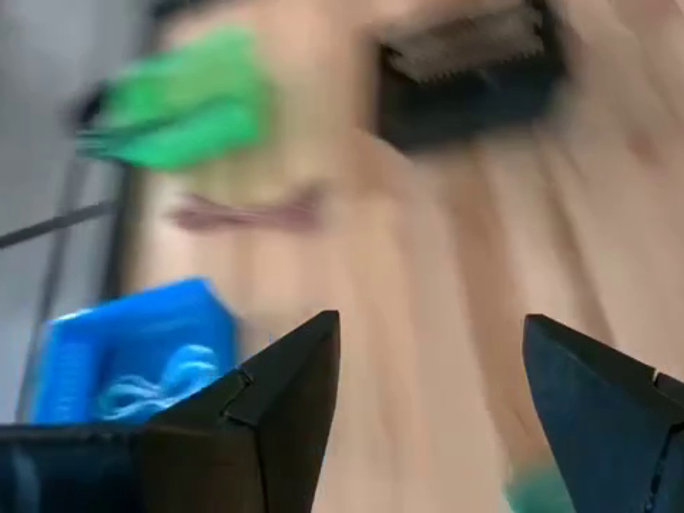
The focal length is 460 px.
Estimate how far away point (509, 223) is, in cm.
35.3
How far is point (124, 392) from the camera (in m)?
0.390
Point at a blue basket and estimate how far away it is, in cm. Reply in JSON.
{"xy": [114, 341], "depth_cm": 40.3}
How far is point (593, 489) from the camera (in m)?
0.077
